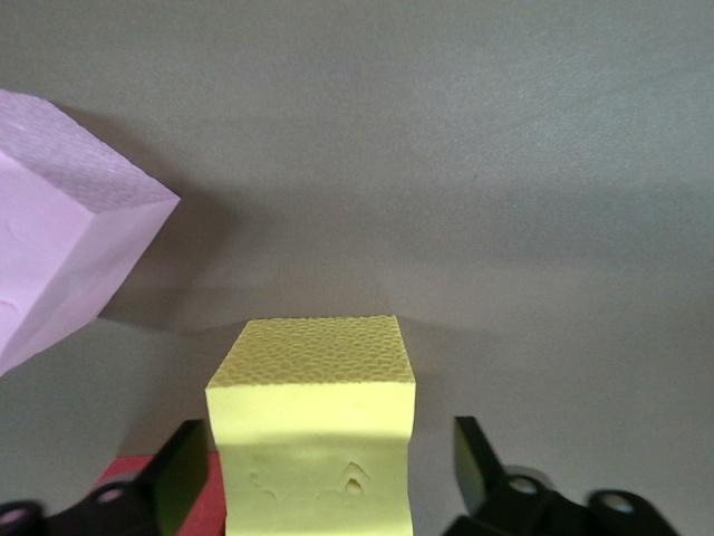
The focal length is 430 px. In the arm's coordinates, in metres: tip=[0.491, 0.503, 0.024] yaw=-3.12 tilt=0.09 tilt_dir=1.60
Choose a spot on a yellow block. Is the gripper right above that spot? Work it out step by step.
Yellow block: at (312, 436)
Spot straight below the gripper: (331, 427)
Error right in the picture: about -0.004 m
Error up in the picture: about 0.018 m, ignoring height (the point only appears below the landing spot because of the viewpoint)
Picture right, in the arm's axes = (cos(yaw), sin(yaw)) = (cos(-3.12), sin(-3.12)) = (-1.000, -0.022)
Picture up, in the arm's axes = (-sin(yaw), cos(yaw)) = (0.022, -1.000)
Move = error right * picture right + error up * picture up = -0.004 * (-1.000, -0.022) + 0.018 * (0.022, -1.000) = (0.004, -0.018) m
Target = tip + move = (0.491, 0.503) + (0.004, -0.018) = (0.495, 0.485) m
Distance to move = sqrt(0.004^2 + (-0.018)^2) = 0.018 m
Lined up (within 0.02 m)? 0.018 < 0.02, so yes
